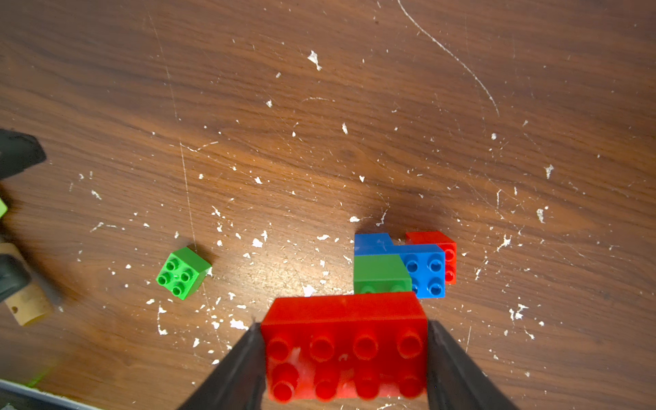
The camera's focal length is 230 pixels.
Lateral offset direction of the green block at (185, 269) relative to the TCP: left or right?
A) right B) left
B) left
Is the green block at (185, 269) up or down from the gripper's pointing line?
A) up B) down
B) down
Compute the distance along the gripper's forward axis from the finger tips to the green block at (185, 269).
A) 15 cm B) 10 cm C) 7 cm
B) 10 cm
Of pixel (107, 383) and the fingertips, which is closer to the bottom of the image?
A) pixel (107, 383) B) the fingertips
A) pixel (107, 383)
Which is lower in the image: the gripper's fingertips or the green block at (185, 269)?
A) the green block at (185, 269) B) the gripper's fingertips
B) the gripper's fingertips
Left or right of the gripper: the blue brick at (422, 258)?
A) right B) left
A) right
